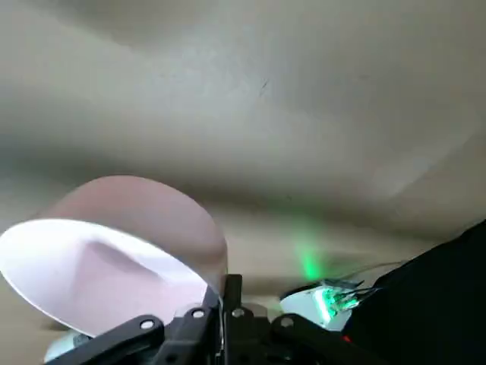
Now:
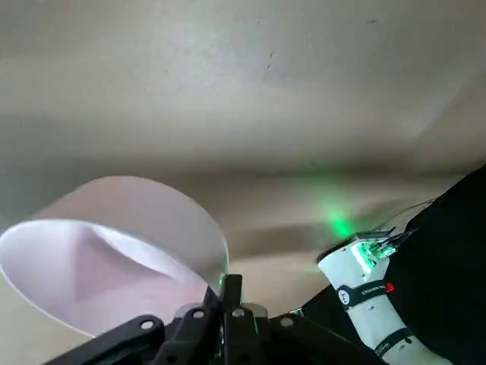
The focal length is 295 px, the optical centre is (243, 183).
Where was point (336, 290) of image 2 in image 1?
hidden
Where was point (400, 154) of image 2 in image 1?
[376, 209]
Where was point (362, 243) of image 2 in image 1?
[328, 290]
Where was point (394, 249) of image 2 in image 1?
[357, 303]
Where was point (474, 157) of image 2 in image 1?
[446, 228]
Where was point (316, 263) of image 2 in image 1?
[279, 301]
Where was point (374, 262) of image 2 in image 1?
[336, 312]
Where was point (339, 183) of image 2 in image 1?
[313, 224]
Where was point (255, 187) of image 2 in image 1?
[229, 208]
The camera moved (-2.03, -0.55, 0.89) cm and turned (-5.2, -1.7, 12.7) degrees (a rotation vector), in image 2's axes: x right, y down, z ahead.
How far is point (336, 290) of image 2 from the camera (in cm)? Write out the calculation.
Same point in image 1: hidden, so can't triangulate
Depth by eye ≈ 77.4 cm
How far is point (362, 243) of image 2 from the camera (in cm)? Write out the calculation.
Same point in image 1: (328, 290)
Lens distortion: small
Without the rotation = (328, 290) rotated by (5.2, 1.7, -12.7) degrees = (354, 240)
Parallax in x = 354 - 362 = -8 px, too small to triangulate
Depth by eye ≈ 75.6 cm
